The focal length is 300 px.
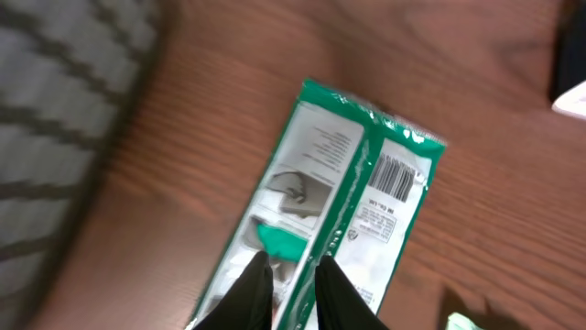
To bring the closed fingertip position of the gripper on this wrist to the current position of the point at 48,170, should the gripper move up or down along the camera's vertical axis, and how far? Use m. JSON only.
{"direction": "up", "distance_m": 0.030}

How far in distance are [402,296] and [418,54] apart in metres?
0.226

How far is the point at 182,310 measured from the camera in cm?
23.8

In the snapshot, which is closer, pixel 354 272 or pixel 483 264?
pixel 354 272

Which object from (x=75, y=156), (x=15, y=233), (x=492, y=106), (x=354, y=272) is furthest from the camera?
(x=492, y=106)

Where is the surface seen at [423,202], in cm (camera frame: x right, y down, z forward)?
(11.5, 3.3, 26.7)

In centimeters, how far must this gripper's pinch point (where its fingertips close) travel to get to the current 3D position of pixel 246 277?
2.3

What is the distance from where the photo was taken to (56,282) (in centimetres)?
23.4

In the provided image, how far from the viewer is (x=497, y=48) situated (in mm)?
299

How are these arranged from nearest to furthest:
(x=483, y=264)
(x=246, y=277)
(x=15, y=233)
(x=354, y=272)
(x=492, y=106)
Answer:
(x=246, y=277), (x=15, y=233), (x=354, y=272), (x=483, y=264), (x=492, y=106)

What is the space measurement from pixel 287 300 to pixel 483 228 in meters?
0.186

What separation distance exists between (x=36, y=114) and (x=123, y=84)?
0.080 m

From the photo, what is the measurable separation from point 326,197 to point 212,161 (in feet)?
0.337

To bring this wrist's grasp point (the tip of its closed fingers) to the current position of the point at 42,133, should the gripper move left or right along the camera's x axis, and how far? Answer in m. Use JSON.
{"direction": "left", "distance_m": 0.136}

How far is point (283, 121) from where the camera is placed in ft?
0.886

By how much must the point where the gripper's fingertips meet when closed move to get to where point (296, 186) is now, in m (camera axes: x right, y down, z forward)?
(0.002, -0.016, 0.150)

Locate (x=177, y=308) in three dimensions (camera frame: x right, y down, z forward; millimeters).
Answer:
(-95, 115, 238)

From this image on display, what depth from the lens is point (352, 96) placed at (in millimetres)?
279

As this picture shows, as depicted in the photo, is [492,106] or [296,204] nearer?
[296,204]

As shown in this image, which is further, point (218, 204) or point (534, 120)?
point (534, 120)

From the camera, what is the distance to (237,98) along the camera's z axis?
27.1cm

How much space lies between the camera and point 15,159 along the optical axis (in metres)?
0.148

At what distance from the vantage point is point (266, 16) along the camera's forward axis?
28.7 centimetres

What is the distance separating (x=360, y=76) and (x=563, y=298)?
0.882ft

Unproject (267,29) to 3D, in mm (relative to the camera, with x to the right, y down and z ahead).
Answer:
(-26, -130, 284)

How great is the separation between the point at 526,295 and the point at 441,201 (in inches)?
4.29

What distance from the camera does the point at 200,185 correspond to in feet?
0.837
